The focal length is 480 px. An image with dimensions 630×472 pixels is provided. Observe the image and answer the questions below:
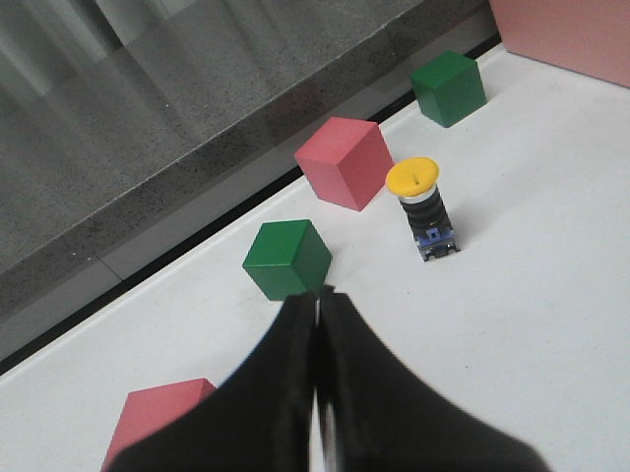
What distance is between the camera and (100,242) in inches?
19.09

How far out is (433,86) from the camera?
460mm

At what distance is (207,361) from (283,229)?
0.416 feet

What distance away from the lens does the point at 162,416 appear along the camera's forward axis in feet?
0.991

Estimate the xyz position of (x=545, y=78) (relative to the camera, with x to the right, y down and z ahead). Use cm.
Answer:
(22.4, -13.2, 47.3)

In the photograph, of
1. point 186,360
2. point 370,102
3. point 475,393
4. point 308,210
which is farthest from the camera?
point 370,102

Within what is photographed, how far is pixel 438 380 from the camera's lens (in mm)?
306

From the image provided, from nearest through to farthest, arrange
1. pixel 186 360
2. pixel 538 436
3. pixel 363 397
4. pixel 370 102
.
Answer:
pixel 363 397 → pixel 538 436 → pixel 186 360 → pixel 370 102

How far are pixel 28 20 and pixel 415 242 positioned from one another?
961 millimetres

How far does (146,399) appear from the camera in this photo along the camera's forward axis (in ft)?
1.043

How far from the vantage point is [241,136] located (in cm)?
48.7

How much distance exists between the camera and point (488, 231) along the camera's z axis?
1.218ft

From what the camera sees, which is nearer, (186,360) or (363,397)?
(363,397)

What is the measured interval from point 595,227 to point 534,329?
90mm

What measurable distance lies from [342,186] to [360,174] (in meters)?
0.020

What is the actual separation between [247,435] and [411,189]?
0.280 m

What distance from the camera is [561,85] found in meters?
0.455

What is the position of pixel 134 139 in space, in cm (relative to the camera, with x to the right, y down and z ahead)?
(-21.2, -8.8, 56.7)

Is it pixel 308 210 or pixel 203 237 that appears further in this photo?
pixel 203 237

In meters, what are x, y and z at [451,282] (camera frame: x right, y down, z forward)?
(0.099, 0.050, 0.353)

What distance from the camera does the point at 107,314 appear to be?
20.20 inches

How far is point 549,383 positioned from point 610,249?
10.3 centimetres

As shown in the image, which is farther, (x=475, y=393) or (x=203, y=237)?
(x=203, y=237)
